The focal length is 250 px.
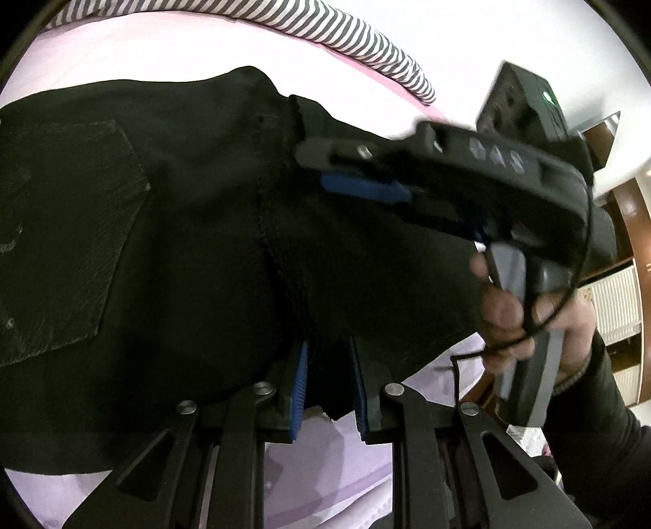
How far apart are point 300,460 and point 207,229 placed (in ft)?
0.41

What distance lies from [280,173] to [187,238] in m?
0.07

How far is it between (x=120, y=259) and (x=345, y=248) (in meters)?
0.12

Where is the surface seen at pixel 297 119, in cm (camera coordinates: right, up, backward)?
(-2.1, 11.2, -15.2)

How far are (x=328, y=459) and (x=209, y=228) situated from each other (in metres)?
0.14

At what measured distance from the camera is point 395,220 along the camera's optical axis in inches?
6.83

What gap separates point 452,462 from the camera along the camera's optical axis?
0.177 feet

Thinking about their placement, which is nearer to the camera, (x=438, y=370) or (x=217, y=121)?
(x=217, y=121)

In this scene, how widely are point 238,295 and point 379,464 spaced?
13.6 cm

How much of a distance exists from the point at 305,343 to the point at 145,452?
0.272 ft

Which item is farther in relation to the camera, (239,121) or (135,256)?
(239,121)

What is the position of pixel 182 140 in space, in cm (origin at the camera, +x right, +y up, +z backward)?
(-7.4, 7.0, -9.9)

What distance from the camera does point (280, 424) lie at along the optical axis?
0.212 ft

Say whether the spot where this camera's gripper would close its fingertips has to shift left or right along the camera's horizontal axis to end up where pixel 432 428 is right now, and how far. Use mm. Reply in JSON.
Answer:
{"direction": "right", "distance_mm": 30}

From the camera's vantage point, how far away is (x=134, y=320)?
0.247 ft

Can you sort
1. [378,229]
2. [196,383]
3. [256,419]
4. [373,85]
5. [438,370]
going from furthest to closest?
[373,85] → [438,370] → [378,229] → [196,383] → [256,419]

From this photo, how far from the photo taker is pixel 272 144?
136 millimetres

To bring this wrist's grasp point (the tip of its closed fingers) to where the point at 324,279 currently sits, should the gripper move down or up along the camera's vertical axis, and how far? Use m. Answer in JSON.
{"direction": "up", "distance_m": 0.034}

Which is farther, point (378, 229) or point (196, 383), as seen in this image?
point (378, 229)

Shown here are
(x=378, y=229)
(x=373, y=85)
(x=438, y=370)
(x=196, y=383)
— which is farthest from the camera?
(x=373, y=85)

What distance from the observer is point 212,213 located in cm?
10.7

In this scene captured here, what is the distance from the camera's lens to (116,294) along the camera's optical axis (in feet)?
0.24

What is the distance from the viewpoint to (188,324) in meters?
0.09

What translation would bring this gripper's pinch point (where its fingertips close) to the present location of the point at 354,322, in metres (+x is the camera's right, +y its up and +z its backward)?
(0.016, 0.009, -0.010)

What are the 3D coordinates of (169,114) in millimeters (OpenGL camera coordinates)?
(-89, 92, -99)

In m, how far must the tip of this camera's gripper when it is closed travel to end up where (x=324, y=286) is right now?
0.03

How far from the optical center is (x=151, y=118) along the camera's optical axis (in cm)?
9.3
